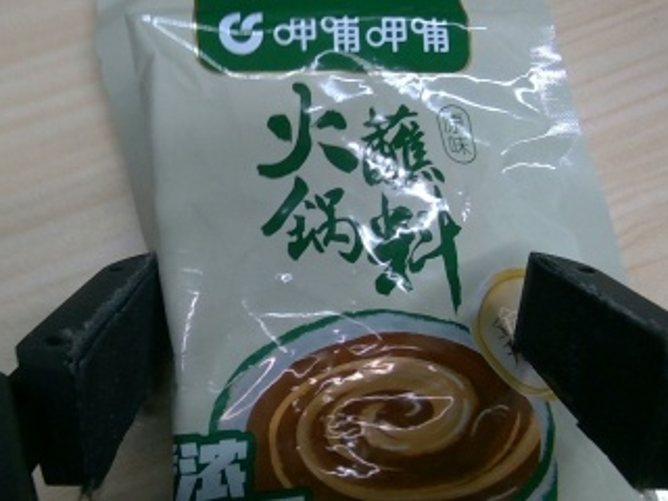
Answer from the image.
sensor-to-point at (289, 128) distance - 11 centimetres.
distance camera to the point at (161, 460) - 10 centimetres.
distant one of the point at (80, 147), the point at (126, 261) - The point at (80, 147).
the point at (604, 332) distance from viewpoint - 7 centimetres.
depth at the point at (643, 320) - 7 centimetres.
viewer distance to the point at (226, 330) - 8 centimetres.
Euclidean distance the point at (643, 320) to the point at (126, 261) - 9 centimetres.
